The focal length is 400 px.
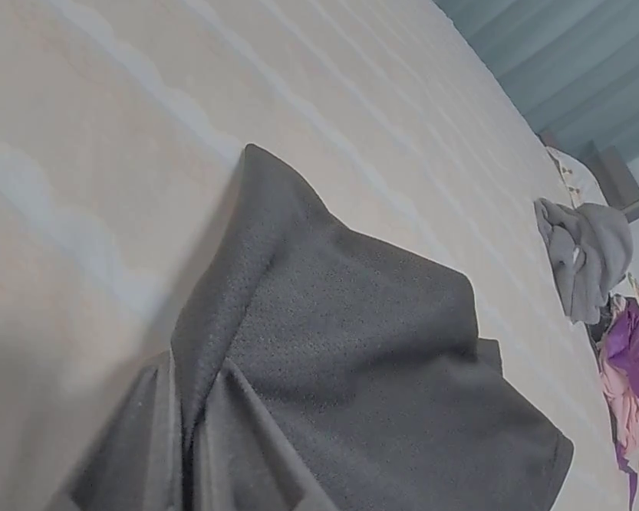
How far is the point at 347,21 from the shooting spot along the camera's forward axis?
0.350 m

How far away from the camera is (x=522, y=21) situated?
4.391 feet

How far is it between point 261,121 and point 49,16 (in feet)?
0.364

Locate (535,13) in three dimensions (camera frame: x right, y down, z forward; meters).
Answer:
(0.876, -0.830, 1.307)

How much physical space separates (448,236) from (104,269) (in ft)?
0.858

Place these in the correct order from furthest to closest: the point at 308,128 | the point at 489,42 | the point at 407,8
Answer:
the point at 489,42, the point at 407,8, the point at 308,128

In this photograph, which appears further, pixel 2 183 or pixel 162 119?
pixel 162 119

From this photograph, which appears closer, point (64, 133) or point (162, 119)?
point (64, 133)

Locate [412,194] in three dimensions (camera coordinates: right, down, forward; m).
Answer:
(0.067, -0.041, 0.290)

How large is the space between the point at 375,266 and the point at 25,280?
0.148m

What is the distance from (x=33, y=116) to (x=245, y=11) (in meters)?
0.174

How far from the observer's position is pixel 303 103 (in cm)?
22.6

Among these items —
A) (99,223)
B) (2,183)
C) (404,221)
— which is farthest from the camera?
(404,221)

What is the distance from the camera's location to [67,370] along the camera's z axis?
0.091 meters

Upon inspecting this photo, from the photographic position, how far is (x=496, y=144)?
2.072 ft

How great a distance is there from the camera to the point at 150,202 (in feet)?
0.414

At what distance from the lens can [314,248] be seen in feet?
0.562

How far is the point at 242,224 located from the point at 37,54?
99mm

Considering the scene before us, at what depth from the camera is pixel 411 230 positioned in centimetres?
26.8

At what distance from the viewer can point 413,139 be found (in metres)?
0.337

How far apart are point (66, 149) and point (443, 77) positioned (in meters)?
0.563

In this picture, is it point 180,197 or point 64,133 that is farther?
point 180,197

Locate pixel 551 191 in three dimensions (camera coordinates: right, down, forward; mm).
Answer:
(570, -128, 951)
